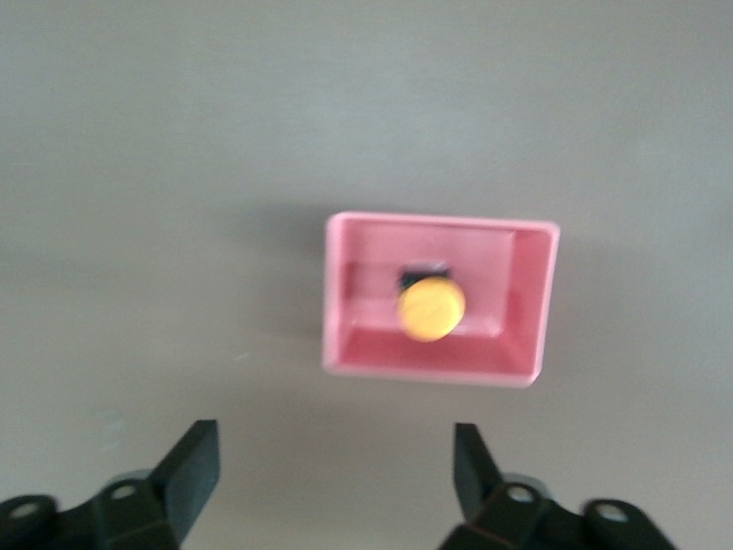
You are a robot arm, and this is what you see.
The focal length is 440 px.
does the spot at pixel 403,473 exceed 94 cm in distance from the camera
no
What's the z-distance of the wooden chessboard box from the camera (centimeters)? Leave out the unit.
wooden chessboard box not visible
